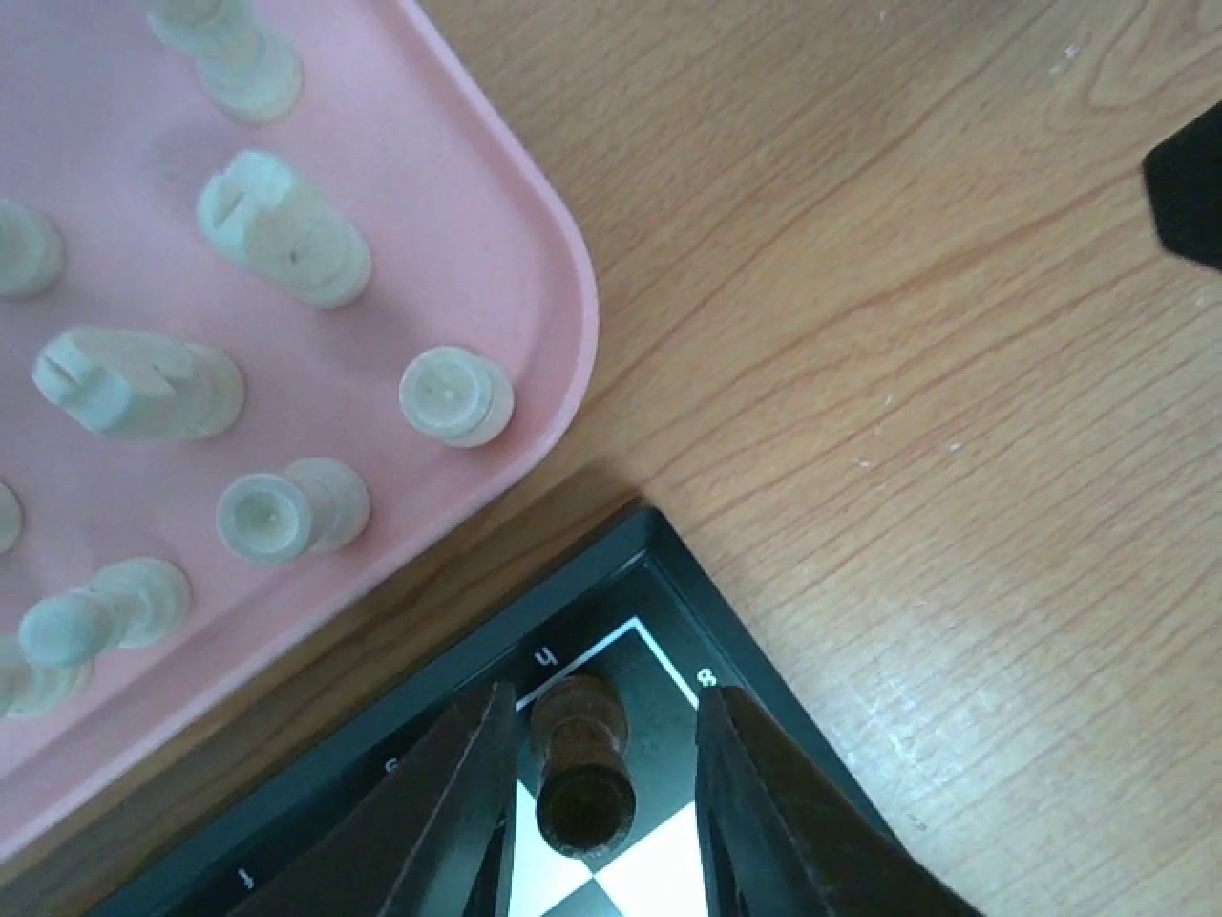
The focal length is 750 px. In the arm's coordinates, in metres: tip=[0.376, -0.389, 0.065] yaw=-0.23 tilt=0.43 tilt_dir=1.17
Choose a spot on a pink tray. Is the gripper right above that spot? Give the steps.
Pink tray: pixel (117, 138)
Spot straight below the gripper: (594, 661)
Gap right in the image ≈ -0.085 m
Gap up in the image ≈ 0.093 m
Image right, in the arm's axes = (cos(yaw), sin(yaw)) = (cos(-0.23), sin(-0.23)) = (0.974, -0.228)
Image up, in the arm's axes = (-sin(yaw), cos(yaw)) = (0.228, 0.974)
Move = gap right * image right + gap up * image up = -0.085 * (0.974, -0.228) + 0.093 * (0.228, 0.974) = (-0.062, 0.110) m
New position = tip + move = (0.376, -0.389) + (-0.062, 0.110) = (0.314, -0.279) m
Length of the move = sqrt((-0.062)^2 + 0.110^2) = 0.126 m
Lined up (within 0.02 m)? 0.126 >= 0.02, so no
